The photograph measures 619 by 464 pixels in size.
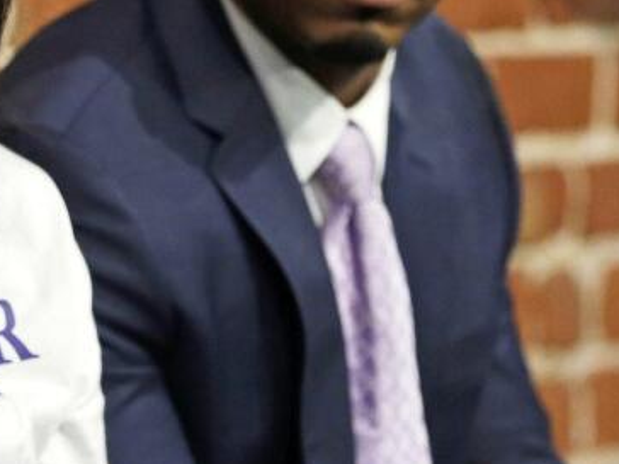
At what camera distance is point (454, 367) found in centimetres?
465

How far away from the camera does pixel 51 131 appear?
4199 millimetres

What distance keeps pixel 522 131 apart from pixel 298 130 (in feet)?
5.13

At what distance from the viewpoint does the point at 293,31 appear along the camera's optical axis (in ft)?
14.6

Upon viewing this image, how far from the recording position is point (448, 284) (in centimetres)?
463

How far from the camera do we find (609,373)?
6255mm

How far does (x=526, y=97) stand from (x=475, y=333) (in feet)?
4.35

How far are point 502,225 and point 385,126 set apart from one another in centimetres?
24

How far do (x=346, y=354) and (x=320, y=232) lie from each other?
0.37ft

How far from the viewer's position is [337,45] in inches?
174

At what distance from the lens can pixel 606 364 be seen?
6.24m

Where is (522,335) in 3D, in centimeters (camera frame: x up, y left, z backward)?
(-11, -23, -606)

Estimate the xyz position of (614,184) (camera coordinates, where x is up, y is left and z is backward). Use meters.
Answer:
(0.05, -0.34, -6.22)

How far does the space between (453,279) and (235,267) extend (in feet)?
1.33

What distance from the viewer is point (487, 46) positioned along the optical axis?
19.4 ft

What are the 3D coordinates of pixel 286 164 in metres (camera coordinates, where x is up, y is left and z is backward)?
(0.05, 0.02, -4.37)

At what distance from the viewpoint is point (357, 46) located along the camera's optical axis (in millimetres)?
4423

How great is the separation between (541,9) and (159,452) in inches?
76.2
